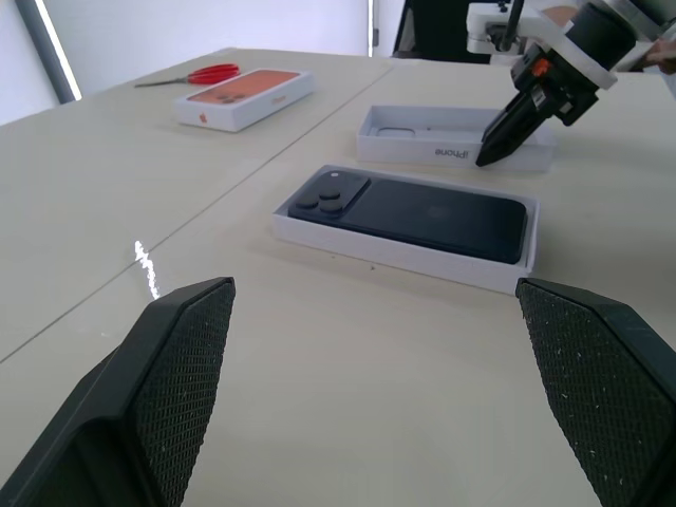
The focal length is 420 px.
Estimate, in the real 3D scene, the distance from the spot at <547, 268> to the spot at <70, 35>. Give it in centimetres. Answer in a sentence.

A straight line from the spot at <547, 268> to the spot at <70, 35> would be 105.5 cm long.

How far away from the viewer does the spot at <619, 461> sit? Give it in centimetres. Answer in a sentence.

Relative to the camera, the spot at <619, 461> sits at a depth of 6.6 cm.

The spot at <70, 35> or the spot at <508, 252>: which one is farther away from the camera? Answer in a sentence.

For the spot at <70, 35> versus the spot at <508, 252>, the deeper object is the spot at <70, 35>.

